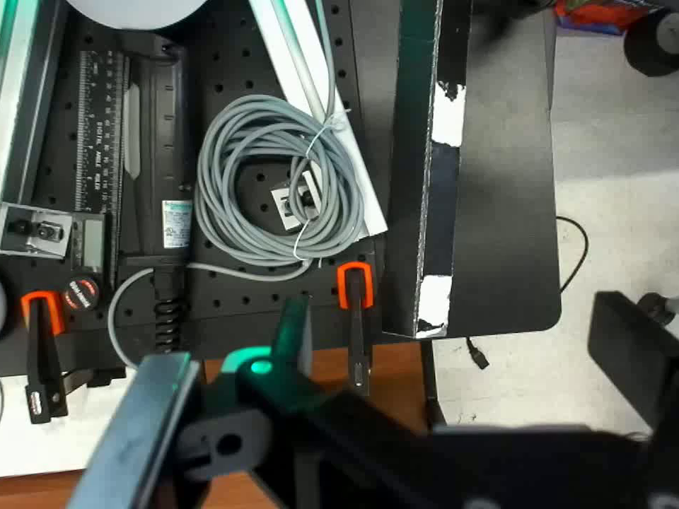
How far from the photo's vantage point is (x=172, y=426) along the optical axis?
94mm

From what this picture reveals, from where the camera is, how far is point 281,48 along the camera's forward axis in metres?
0.418

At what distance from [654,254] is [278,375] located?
4.626 feet

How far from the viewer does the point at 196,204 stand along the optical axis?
1.450 feet

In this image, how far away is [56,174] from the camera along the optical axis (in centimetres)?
45.5

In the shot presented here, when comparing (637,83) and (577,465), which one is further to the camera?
(637,83)

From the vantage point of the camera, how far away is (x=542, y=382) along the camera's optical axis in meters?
1.289

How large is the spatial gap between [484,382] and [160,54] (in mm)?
1127

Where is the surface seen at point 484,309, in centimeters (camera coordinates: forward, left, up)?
(45.9, -13.0, -4.9)

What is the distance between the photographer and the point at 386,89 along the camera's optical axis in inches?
17.33

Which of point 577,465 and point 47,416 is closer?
point 577,465

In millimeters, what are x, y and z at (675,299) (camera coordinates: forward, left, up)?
(1257, -839, -112)

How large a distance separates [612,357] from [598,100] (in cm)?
131.2

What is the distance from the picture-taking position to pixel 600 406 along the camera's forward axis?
1.285 m

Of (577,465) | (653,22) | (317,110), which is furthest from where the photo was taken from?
(653,22)

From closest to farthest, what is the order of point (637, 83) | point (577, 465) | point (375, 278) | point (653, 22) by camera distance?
point (577, 465), point (375, 278), point (653, 22), point (637, 83)

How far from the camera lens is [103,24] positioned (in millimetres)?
415

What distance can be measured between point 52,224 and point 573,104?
3.944 ft

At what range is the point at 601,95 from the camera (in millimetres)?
1251

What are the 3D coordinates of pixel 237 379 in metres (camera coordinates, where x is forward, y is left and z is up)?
(0.112, 0.022, -0.027)

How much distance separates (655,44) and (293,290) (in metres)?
1.141

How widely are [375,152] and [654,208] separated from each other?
1.113 meters

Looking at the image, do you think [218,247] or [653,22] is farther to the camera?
[653,22]
